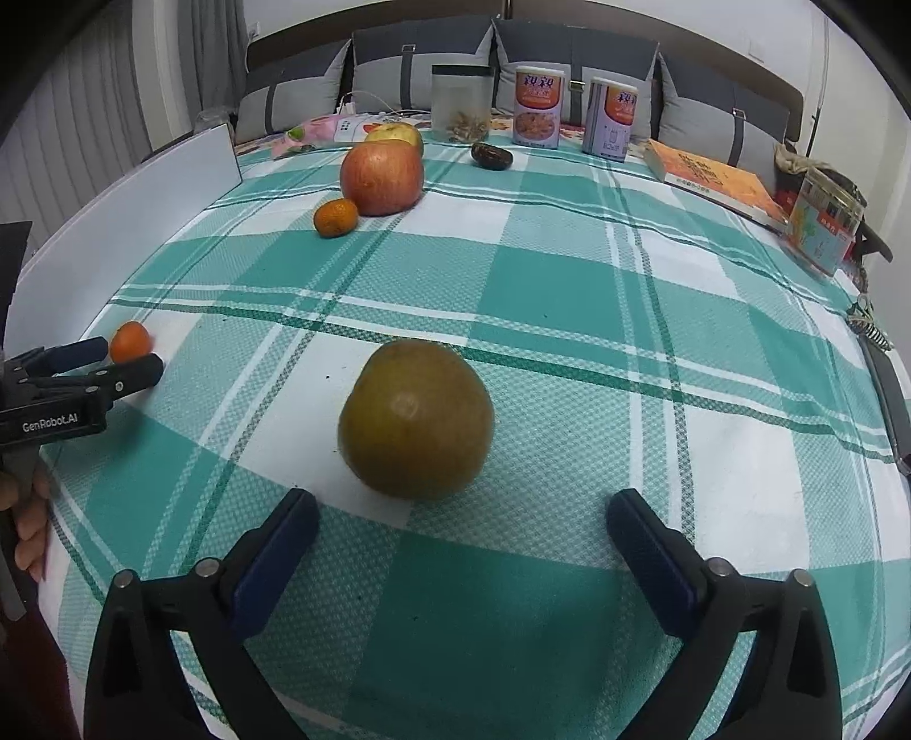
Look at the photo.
I'm about to grab the brown pear at <416, 419>. How wide is it?
(a) 114 mm
(b) 69 mm
(c) 42 mm
(c)
Order the dark round fruit at <491, 155> and the brown pear at <416, 419> by distance to the camera: which is closest?
(a) the brown pear
(b) the dark round fruit
(a)
The red apple at <383, 177> from the book at <712, 177>, distance?
(a) 214 mm
(b) 639 mm
(c) 444 mm
(d) 308 mm
(c)
Depth to the book at <712, 177>, please.
(a) 323 mm
(b) 556 mm
(a)
Which lies at the greater depth: the red apple at <383, 177> or the green plaid cloth at <570, 319>?
(a) the green plaid cloth
(b) the red apple
(b)
